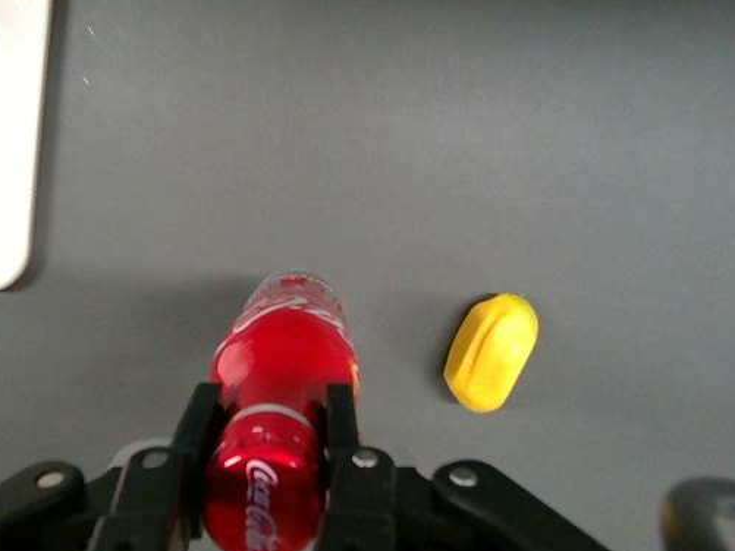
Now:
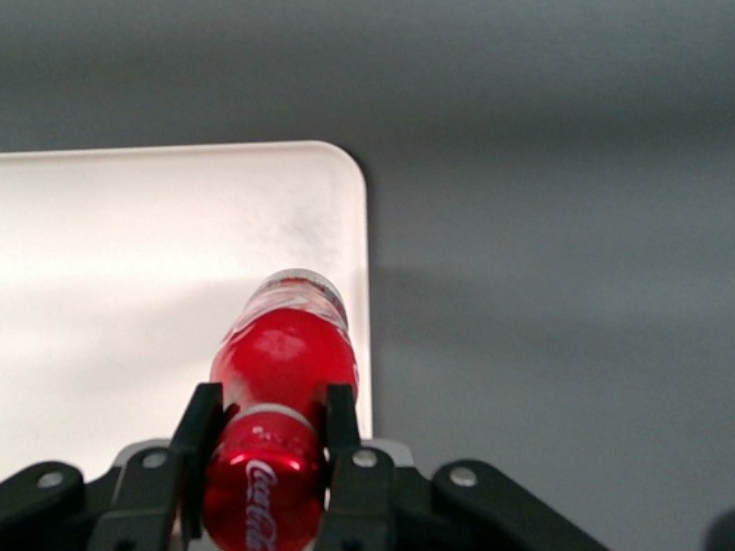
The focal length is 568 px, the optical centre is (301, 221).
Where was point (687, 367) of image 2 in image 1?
[341, 201]
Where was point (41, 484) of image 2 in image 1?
on the gripper
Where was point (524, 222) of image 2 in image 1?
[203, 34]
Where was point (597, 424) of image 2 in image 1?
[249, 243]
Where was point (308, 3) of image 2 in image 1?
out of view
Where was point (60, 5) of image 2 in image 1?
out of view
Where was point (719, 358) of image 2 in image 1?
[372, 197]
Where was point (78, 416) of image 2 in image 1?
out of view
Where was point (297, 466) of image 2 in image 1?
moved
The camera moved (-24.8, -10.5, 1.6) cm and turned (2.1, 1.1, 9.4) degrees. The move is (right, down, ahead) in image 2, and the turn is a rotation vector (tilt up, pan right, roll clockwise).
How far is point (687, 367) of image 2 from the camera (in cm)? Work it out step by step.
Same point in image 1: (341, 201)
Lens distortion: small
Corrected for the turn = (341, 201) rotated by (-2.1, -1.1, -9.4) degrees = (328, 216)
Shift in x = 328 - 687 = -359 px
Pixels from centre = 328 - 301 = 27 px
Depth = (focal length * move right - pixels from centre * move ahead) / shift = (568 * (-24.8) - 27 * 1.6) / (-359) = (-14086.4 - 43.2) / (-359) = -14129.6 / (-359) = 39.4 cm
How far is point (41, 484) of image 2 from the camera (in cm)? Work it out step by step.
Same point in image 1: it moves with the camera, so can't triangulate
Estimated depth ≈ 10.1 cm
